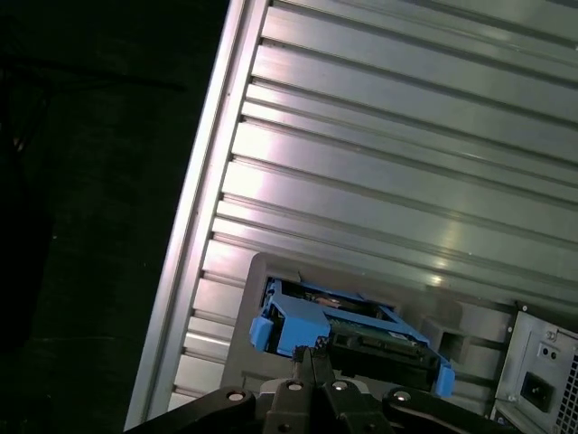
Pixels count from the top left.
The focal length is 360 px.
Of the two, pixel x=297, y=369 and pixel x=215, y=97, the farther is pixel x=215, y=97.
In camera coordinates, the disk at x=348, y=329 has a depth of 21.1 cm.
Pixel x=32, y=183 appears at a camera distance of 113.0 cm.
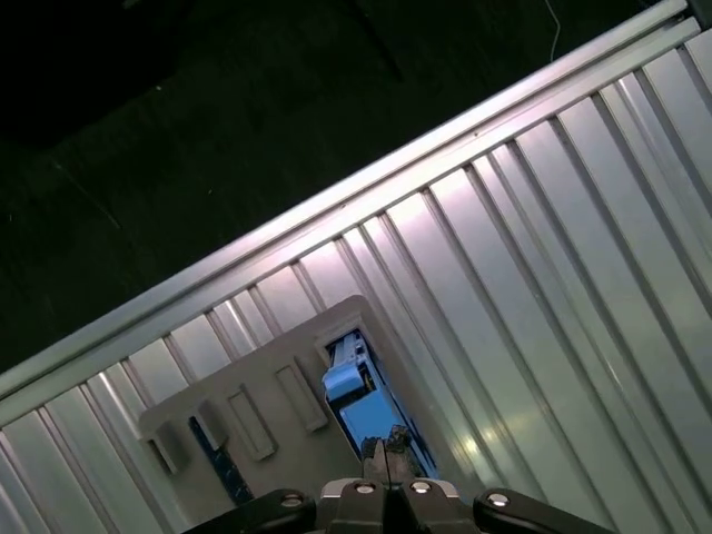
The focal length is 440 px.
Of the two, the disk at x=358, y=391 and pixel x=196, y=518, the farther is pixel x=196, y=518.
In camera coordinates, the holder at x=250, y=418 has a depth of 33.7 cm.
Pixel x=447, y=190 appears at a camera distance of 35.2 cm.
